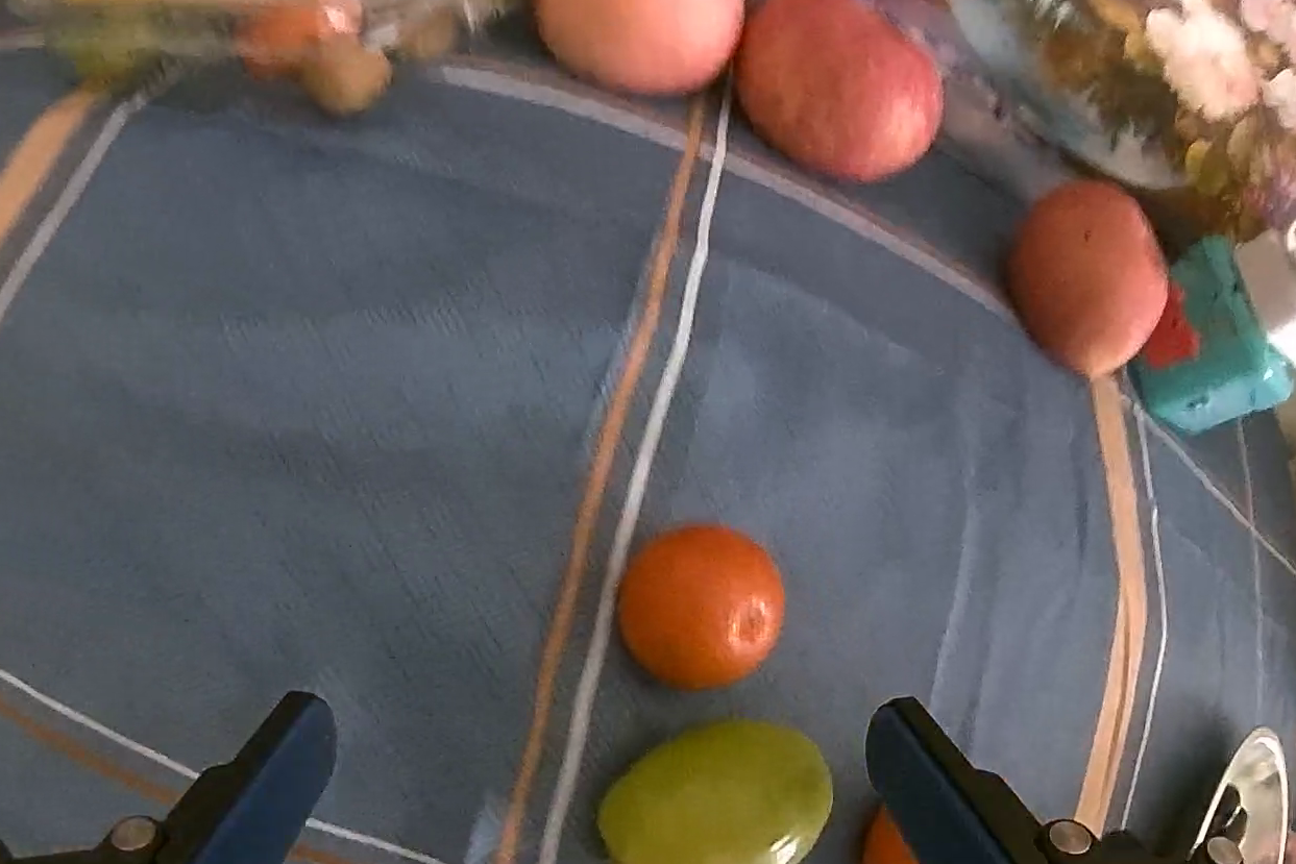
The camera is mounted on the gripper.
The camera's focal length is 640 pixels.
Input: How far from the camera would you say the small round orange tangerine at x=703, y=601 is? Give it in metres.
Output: The distance from the camera to the small round orange tangerine at x=703, y=601 is 0.126 metres.
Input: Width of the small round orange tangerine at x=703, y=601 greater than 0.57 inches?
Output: yes
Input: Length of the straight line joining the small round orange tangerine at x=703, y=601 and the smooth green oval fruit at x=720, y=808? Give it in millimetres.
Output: In the real scene, the small round orange tangerine at x=703, y=601 and the smooth green oval fruit at x=720, y=808 are separated by 41 millimetres, point to point.
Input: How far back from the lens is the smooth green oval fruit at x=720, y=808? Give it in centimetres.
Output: In camera coordinates, the smooth green oval fruit at x=720, y=808 has a depth of 11.3 centimetres.
